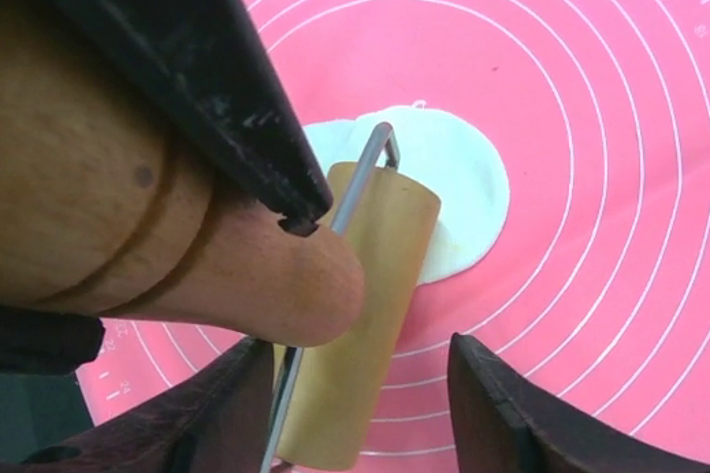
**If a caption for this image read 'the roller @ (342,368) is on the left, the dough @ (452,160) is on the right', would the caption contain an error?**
no

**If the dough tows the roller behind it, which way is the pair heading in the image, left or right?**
right

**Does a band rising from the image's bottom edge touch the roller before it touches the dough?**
yes

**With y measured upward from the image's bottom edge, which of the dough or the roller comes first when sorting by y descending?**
the dough

